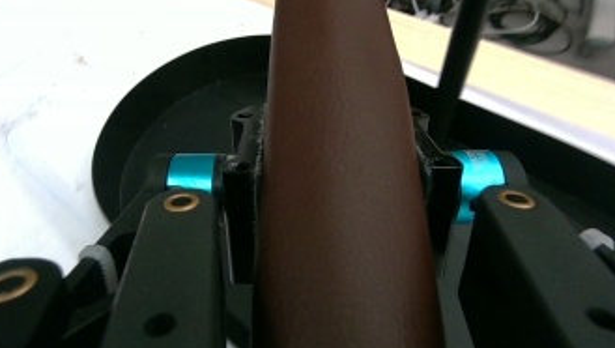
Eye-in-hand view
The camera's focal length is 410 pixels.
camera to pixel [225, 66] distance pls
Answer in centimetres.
25.2 cm
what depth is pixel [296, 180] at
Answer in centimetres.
8.3 cm
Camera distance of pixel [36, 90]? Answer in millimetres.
276 mm
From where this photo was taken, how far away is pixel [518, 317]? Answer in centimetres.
6.4 cm
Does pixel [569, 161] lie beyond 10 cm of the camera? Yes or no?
yes
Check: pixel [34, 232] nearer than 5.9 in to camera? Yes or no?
no
